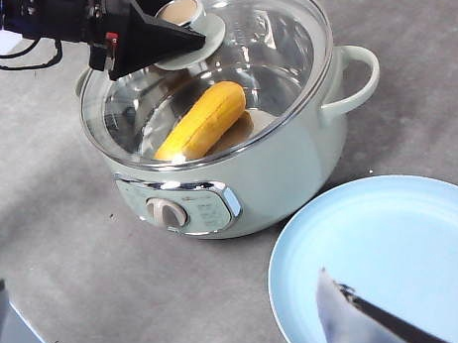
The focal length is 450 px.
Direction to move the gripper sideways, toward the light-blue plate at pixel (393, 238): right.
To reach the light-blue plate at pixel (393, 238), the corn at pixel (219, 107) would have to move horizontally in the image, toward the right.
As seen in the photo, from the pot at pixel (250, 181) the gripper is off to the left.
